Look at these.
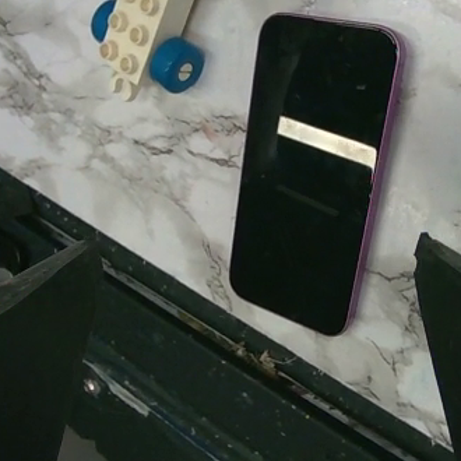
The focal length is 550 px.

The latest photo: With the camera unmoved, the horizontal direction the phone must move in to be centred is left.
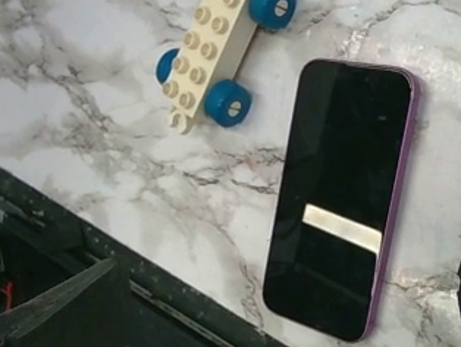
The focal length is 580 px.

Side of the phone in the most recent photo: right.
